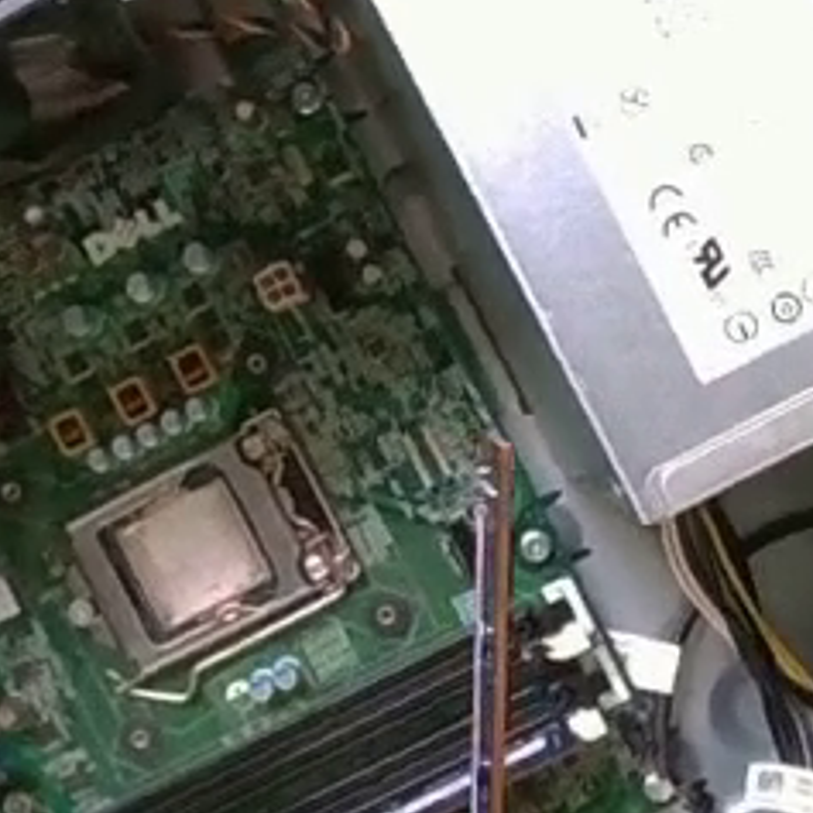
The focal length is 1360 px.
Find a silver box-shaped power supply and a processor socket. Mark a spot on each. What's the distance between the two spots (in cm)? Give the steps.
Silver box-shaped power supply: at (715, 118), depth ≈ 21.1 cm
Processor socket: at (221, 554), depth ≈ 35.9 cm
Offset across the image ≈ 12.1 cm
Depth offset = 35.9 - 21.1 = 14.8 cm
Total distance = sqrt(offset across the image^2 + depth offset^2) = sqrt(12.1^2 + 14.8^2) = 19.1 cm
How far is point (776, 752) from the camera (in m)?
0.355
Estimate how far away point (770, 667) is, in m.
0.357
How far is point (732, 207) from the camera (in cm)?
21.2
